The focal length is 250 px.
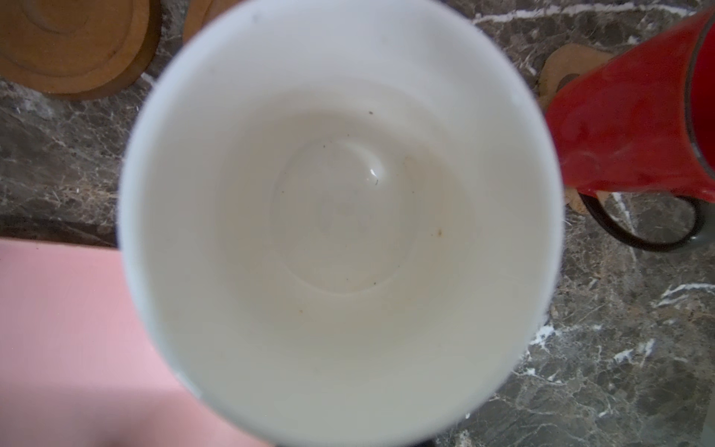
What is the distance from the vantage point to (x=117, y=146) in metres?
0.169

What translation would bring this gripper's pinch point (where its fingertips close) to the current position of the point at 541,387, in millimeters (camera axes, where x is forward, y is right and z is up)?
(134, 169, -91)

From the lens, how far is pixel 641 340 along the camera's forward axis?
23.8cm

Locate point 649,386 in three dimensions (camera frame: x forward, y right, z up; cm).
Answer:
(24.4, 28.6, -15.1)

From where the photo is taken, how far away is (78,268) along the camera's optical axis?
0.168 m

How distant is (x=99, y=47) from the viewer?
0.508ft

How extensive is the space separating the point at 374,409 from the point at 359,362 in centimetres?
1.6

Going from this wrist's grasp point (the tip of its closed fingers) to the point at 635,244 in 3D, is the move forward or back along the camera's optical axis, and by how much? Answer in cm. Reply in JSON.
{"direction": "forward", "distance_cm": 6.1}

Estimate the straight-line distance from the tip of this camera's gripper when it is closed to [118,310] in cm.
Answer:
18.4

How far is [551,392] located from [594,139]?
0.695ft

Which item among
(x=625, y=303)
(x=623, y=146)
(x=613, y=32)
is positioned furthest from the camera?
(x=625, y=303)

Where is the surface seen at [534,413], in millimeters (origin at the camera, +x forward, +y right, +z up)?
(231, 163, -165)

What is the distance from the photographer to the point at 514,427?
0.752ft

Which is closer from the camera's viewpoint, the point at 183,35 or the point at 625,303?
the point at 183,35

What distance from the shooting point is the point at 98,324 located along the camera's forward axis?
0.174 m

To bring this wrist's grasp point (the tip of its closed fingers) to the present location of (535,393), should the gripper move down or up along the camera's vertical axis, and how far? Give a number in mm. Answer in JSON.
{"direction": "down", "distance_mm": 97}

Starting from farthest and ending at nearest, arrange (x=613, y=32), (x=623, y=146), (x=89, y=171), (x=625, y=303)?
(x=625, y=303) → (x=613, y=32) → (x=89, y=171) → (x=623, y=146)

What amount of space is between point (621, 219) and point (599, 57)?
5.14 inches

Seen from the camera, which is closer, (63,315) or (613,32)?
(63,315)

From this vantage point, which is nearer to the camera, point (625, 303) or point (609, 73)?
point (609, 73)

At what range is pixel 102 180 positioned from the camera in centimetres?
17.0

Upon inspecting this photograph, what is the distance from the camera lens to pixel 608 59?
0.204 metres

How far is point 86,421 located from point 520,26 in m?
0.425

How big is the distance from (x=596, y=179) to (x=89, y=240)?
34.8 centimetres

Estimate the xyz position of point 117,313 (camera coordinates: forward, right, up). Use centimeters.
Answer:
(17.5, -16.8, -6.0)

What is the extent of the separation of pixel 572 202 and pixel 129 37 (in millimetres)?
341

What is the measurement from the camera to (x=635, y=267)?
9.07 inches
